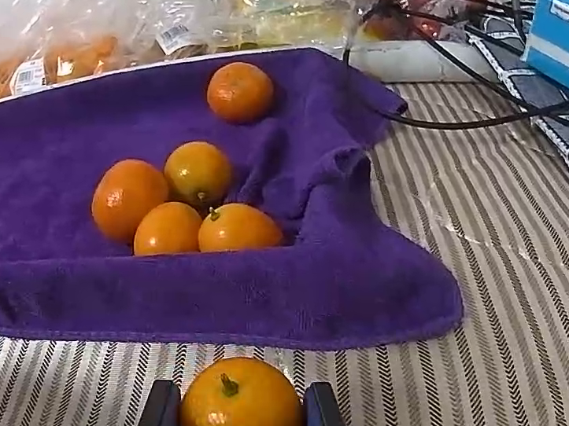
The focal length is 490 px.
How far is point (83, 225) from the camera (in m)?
0.261
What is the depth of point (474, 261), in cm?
19.7
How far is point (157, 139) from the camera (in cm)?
31.4
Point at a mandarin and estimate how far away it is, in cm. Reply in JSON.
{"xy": [241, 420], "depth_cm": 10.4}
